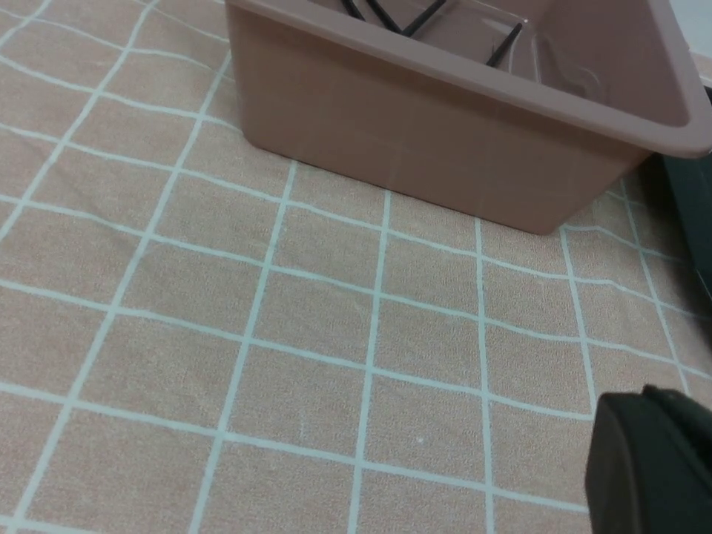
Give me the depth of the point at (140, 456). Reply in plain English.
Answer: The distance between the lens and the point at (140, 456) is 20.9 centimetres.
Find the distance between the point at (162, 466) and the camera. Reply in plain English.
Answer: In camera coordinates, the point at (162, 466) has a depth of 20.9 centimetres.
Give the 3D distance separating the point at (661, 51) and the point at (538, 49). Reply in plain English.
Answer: The distance from the point at (661, 51) to the point at (538, 49) is 16.3 centimetres.
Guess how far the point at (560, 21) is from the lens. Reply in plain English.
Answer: The depth of the point at (560, 21) is 45.8 centimetres.
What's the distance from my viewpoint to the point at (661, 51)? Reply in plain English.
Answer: Measured from the camera, the point at (661, 51) is 31.8 centimetres away.
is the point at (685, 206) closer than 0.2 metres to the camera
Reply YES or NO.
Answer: NO
